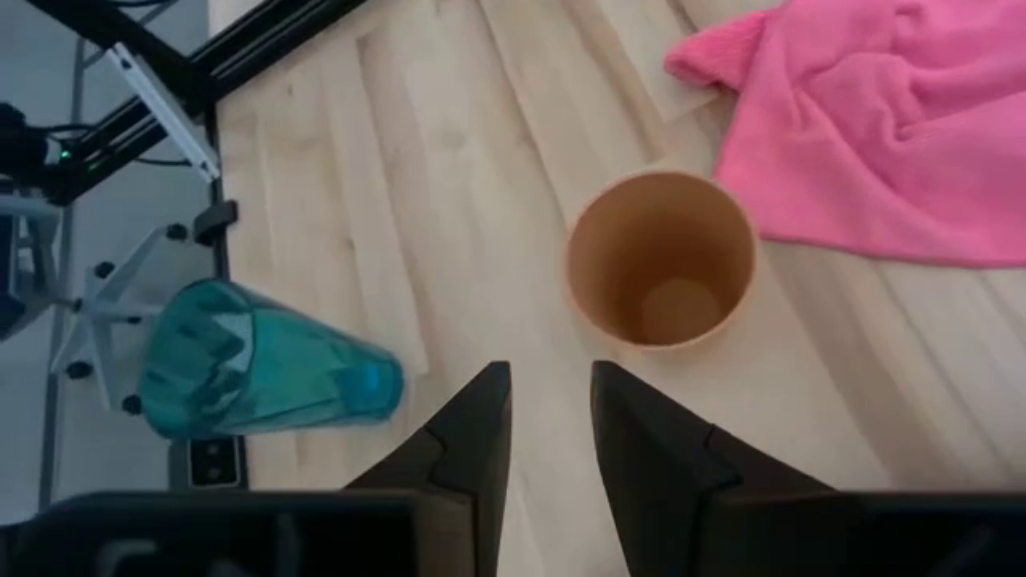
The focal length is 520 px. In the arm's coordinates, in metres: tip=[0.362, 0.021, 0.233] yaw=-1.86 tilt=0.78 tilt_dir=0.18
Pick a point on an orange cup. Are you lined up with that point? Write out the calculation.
Orange cup: pixel (661, 258)
Going straight down, the gripper lands at: (686, 436)
Offset right in the picture ~ 0.000 m
Offset up in the picture ~ 0.103 m
Picture right, in the arm's axes = (cos(yaw), sin(yaw)) = (cos(-1.86), sin(-1.86)) = (-0.285, -0.958)
Picture up, in the arm's axes = (-sin(yaw), cos(yaw)) = (0.958, -0.285)
Move = offset right * picture right + offset up * picture up = 0.000 * (-0.285, -0.958) + 0.103 * (0.958, -0.285) = (0.099, -0.029) m
Goal = tip + move = (0.362, 0.021) + (0.099, -0.029) = (0.461, -0.008) m
Distance to move = sqrt(0.099**2 + (-0.029)**2) = 0.103 m
Lined up (within 0.02 m)? 0.103 >= 0.02, so no
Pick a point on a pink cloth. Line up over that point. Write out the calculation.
Pink cloth: pixel (882, 129)
Going straight down, the gripper lands at: (686, 436)
Offset right in the picture ~ 0.130 m
Offset up in the picture ~ 0.170 m
Picture right, in the arm's axes = (cos(yaw), sin(yaw)) = (cos(-1.86), sin(-1.86)) = (-0.285, -0.958)
Picture up, in the arm's axes = (-sin(yaw), cos(yaw)) = (0.958, -0.285)
Move = offset right * picture right + offset up * picture up = 0.130 * (-0.285, -0.958) + 0.170 * (0.958, -0.285) = (0.126, -0.173) m
Goal = tip + move = (0.362, 0.021) + (0.126, -0.173) = (0.488, -0.152) m
Distance to move = sqrt(0.126**2 + (-0.173)**2) = 0.214 m
Lined up before moving (within 0.02 m)? 0.214 >= 0.02, so no
